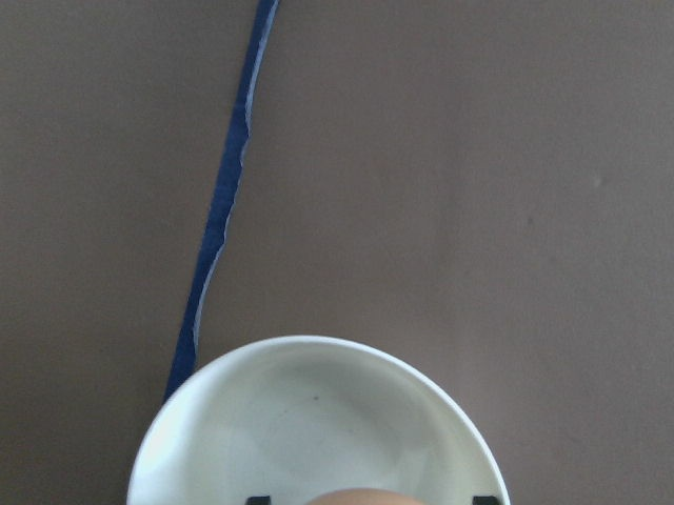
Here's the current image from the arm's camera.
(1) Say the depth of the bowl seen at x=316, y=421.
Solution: ~7 in.
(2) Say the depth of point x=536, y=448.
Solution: ~7 in.
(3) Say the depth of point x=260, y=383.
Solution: ~7 in.
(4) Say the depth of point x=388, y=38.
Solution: ~8 in.
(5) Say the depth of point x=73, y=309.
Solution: ~8 in.
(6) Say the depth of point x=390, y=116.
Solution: ~8 in.
